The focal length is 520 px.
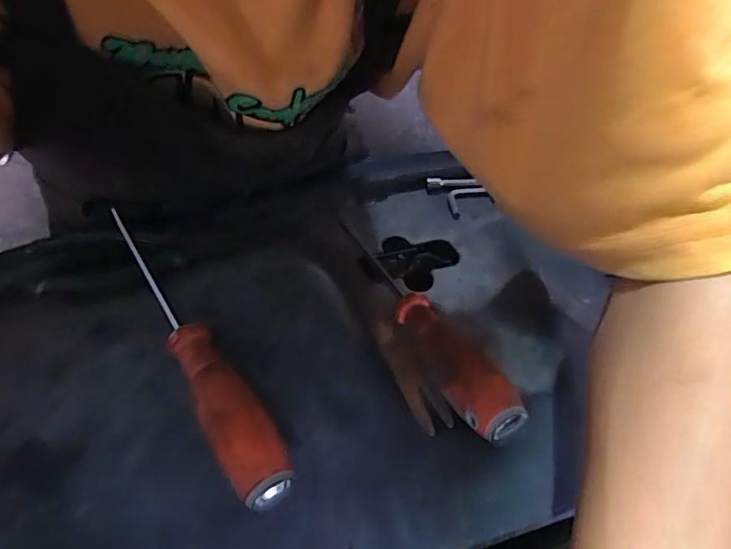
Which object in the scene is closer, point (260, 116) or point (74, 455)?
point (260, 116)

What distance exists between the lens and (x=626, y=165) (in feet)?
0.66

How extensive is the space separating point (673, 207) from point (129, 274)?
34.6 cm

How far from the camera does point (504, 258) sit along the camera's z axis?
0.40 m

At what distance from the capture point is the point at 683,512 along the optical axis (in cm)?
19.3

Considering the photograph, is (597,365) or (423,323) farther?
(423,323)

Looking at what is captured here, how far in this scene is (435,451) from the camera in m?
0.29

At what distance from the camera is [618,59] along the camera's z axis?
18.8 centimetres

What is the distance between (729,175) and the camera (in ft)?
0.62

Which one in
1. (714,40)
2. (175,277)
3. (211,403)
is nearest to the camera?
(714,40)

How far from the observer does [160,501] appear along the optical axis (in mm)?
270

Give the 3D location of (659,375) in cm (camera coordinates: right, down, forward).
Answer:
(11.5, 4.0, 20.6)

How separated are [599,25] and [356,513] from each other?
0.24m

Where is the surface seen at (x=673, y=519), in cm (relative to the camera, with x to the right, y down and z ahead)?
(11.3, 9.0, 19.4)

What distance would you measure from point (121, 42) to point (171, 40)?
2.0 centimetres

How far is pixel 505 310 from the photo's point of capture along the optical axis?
377 millimetres

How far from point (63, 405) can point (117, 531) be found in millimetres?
83

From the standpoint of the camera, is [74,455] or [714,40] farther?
[74,455]

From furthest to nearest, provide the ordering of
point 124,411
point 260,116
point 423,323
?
point 423,323 > point 124,411 > point 260,116

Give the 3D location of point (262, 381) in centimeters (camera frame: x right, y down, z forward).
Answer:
(-6.1, 6.4, 31.1)

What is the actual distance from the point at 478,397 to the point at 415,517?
69 millimetres

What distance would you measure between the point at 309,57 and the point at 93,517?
0.814ft

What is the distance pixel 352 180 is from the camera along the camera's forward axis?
0.49 m
